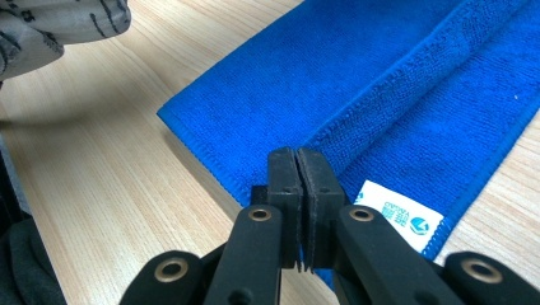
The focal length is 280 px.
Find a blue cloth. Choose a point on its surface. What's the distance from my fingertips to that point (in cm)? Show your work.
Where the fingertips would meet: at (291, 168), depth ≈ 11.2 cm
Blue cloth: at (389, 83), depth ≈ 13.5 cm
Ahead = object depth - fingertip depth = 13.5 - 11.2 = 2.3 cm
Right of the fingertips ≈ 5.0 cm
Down from the fingertips ≈ -4.0 cm
Total distance = √(ahead² + right² + down²) = √(2.3² + 5.0² + (-4.0)²) = 6.8 cm
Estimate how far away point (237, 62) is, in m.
0.195
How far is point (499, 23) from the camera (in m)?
0.167
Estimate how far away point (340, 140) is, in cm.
12.8
